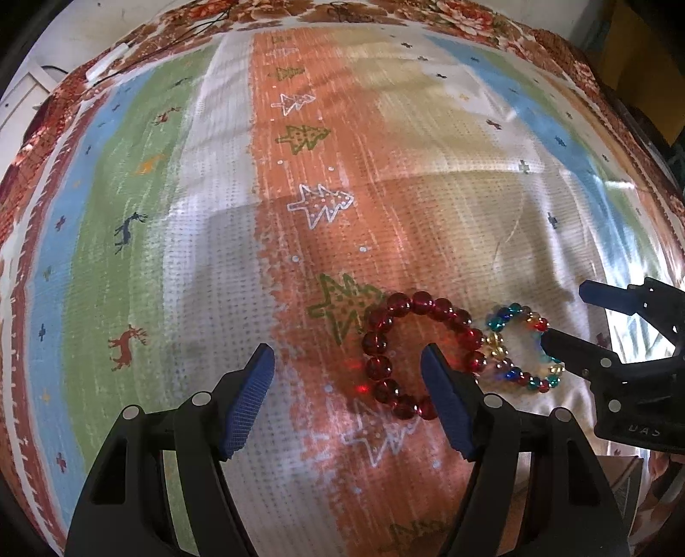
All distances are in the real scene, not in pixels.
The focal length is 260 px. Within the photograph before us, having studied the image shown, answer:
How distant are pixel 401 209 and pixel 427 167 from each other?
0.154ft

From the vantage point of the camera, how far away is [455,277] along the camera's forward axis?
14.9cm

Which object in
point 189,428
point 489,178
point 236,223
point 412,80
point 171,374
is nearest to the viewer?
point 189,428

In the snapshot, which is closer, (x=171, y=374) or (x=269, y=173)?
(x=171, y=374)

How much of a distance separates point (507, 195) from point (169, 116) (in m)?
0.332

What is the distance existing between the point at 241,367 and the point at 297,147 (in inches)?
6.12

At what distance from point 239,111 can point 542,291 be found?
0.955 feet

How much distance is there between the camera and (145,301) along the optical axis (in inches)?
4.89

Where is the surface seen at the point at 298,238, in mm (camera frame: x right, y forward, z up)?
(-28, 150, 26)

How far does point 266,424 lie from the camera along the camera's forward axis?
0.110 metres

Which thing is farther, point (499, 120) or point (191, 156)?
point (499, 120)

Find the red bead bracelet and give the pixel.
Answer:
[418,353]

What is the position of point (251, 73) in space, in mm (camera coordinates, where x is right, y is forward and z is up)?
(-111, 217, 241)

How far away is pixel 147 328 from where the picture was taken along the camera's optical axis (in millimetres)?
119

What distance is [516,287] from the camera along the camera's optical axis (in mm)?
148

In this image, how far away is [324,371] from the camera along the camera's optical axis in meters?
0.124

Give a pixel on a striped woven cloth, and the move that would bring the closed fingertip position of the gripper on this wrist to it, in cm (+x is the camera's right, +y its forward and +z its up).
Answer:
(385, 172), offset (2.7, 4.1, 11.2)

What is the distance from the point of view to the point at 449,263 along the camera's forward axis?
152 mm

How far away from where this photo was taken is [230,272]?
138mm
